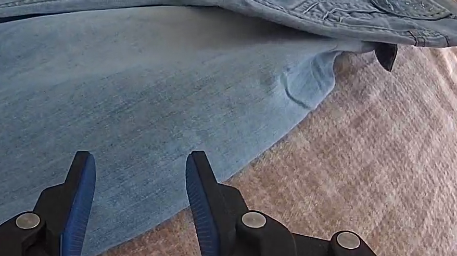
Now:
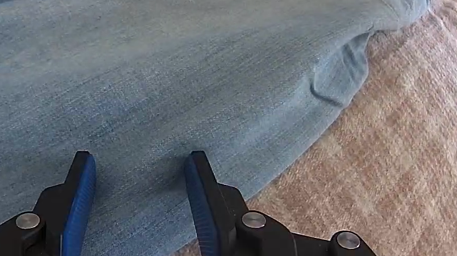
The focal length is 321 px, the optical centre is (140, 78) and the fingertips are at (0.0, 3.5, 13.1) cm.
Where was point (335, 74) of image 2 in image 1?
[305, 84]
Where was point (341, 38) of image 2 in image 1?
[311, 55]
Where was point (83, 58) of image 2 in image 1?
[104, 64]
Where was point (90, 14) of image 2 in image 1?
[110, 30]
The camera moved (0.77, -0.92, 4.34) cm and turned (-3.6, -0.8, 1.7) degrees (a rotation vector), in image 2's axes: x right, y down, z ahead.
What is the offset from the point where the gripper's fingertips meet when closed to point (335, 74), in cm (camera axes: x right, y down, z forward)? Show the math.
Match in image 1: (305, 84)
Lens distortion: too large to triangulate
Depth ≈ 14.7 cm
Right of the camera ≈ 10.3 cm
Down from the camera ≈ -0.2 cm
From the fingertips = (right, down, depth) − fingertips = (10.3, -0.2, 14.7) − (0.0, 3.5, 13.1) = (10.3, -3.7, 1.6) cm
Between the fingers? no
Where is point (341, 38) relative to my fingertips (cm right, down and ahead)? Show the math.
Match in image 1: (311, 55)
Lens distortion: too large to triangulate
Depth ≈ 14.7 cm
Right of the camera ≈ 10.8 cm
Down from the camera ≈ -2.1 cm
From the fingertips = (right, down, depth) − fingertips = (10.8, -2.1, 14.7) − (0.0, 3.5, 13.1) = (10.8, -5.6, 1.6) cm
Between the fingers? no
